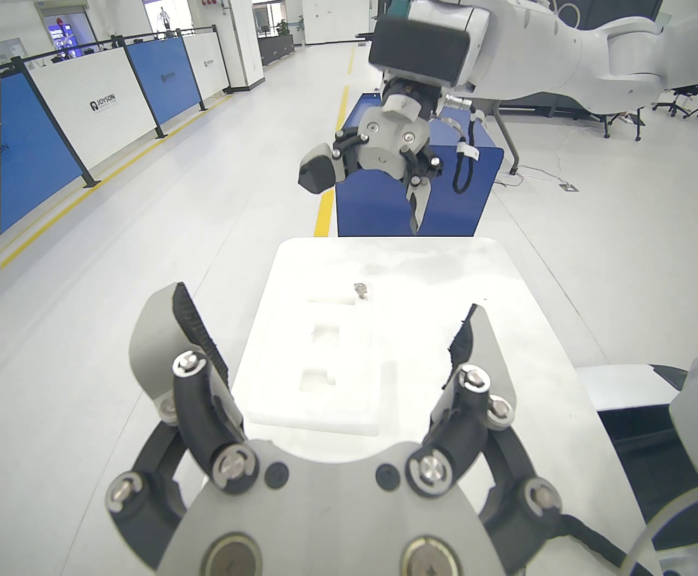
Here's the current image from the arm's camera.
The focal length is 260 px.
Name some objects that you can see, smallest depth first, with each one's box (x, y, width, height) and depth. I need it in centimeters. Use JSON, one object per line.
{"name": "small metal part", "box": [401, 537, 59, 39], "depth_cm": 4.7}
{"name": "small metal part", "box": [201, 533, 61, 43], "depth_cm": 4.7}
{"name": "small metal part", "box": [376, 463, 24, 28], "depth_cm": 5.9}
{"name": "small metal part", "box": [264, 461, 26, 28], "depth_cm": 5.9}
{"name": "small metal part", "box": [212, 444, 44, 45], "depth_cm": 6.0}
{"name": "small metal part", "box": [524, 477, 38, 40], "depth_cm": 6.1}
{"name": "small metal part", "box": [105, 472, 38, 41], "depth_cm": 6.3}
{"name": "small metal part", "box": [486, 394, 29, 37], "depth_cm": 7.6}
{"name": "small metal part", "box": [172, 350, 34, 27], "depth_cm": 7.7}
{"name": "small metal part", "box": [457, 364, 34, 29], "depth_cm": 8.2}
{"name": "white barrier panel", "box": [31, 48, 124, 121], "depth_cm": 260.5}
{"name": "blue barrier panel", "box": [127, 38, 72, 86], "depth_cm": 344.9}
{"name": "white barrier panel", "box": [183, 33, 45, 66], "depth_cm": 423.5}

